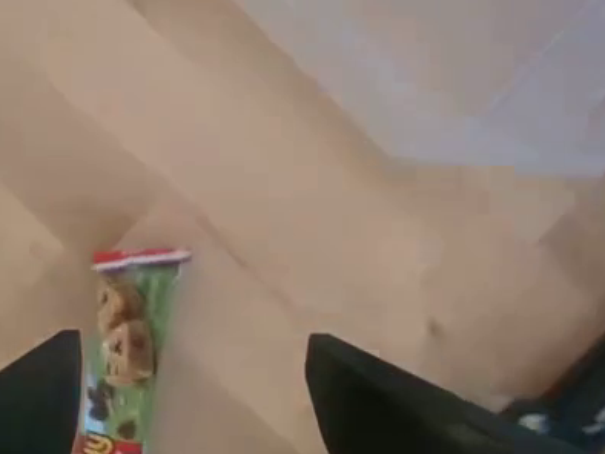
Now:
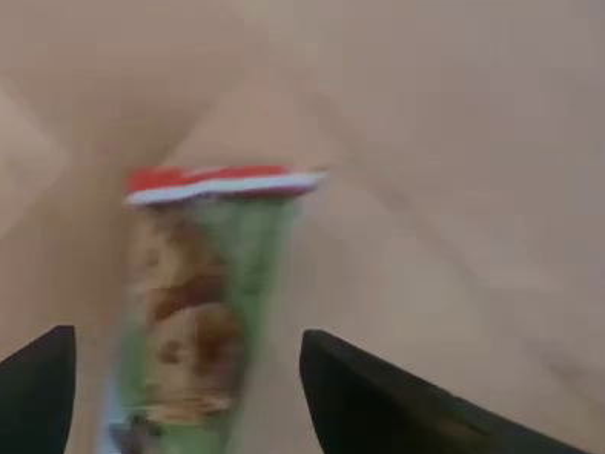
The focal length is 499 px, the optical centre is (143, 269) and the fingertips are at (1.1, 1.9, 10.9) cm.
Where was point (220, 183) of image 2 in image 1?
[138, 258]
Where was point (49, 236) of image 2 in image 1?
[53, 288]
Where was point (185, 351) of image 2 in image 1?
[124, 346]
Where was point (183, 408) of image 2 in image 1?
[125, 377]
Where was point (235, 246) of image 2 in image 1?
[148, 290]
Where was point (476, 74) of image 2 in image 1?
[274, 196]
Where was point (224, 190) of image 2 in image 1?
[140, 262]
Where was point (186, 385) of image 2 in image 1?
[126, 364]
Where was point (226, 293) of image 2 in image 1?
[144, 315]
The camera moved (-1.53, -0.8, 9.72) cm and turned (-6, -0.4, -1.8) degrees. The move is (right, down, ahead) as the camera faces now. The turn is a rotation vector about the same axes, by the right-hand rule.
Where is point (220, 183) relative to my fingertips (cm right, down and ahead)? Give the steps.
In image 1: (138, 258)
Lens distortion: small
With the camera's turn undone = (138, 258) rotated by (6, 0.4, 1.8) degrees = (143, 205)
Shift in x = 143 - 220 = -77 px
Pixels from centre = 143 - 143 = 0 px
Depth = (focal length · move right - pixels from centre · move ahead) / shift = (499 · (-1.53) - 0 · 9.72) / (-77) = (-763.47 - 0) / (-77) = -763.47 / (-77) = 9.9 cm
Right of the camera = (x - centre x) · depth / focal length = (220 - 143) · 9.9 / 499 = 1.5 cm
Down from the camera = (y - centre y) · depth / focal length = (183 - 269) · 9.9 / 499 = -1.7 cm
Offset = (right, down, depth) - fingertips = (1.5, -1.7, 9.9) - (1.1, 1.9, 10.9) = (0.4, -3.6, -1.0) cm
Is that point where the fingertips would close? no
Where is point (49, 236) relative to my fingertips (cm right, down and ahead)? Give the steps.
In image 1: (53, 288)
Lens distortion: small
With the camera's turn undone = (53, 288) rotated by (6, 0.4, 1.8) degrees = (57, 233)
Shift in x = 57 - 49 = 8 px, too small to triangulate
Depth ≈ 11.4 cm
Right of the camera = (x - centre x) · depth / focal length = (49 - 143) · 11.4 / 499 = -2.1 cm
Down from the camera = (y - centre y) · depth / focal length = (236 - 269) · 11.4 / 499 = -0.8 cm
Offset = (right, down, depth) - fingertips = (-2.1, -0.8, 11.4) - (1.1, 1.9, 10.9) = (-3.2, -2.7, 0.5) cm
Is that point where the fingertips would close? no
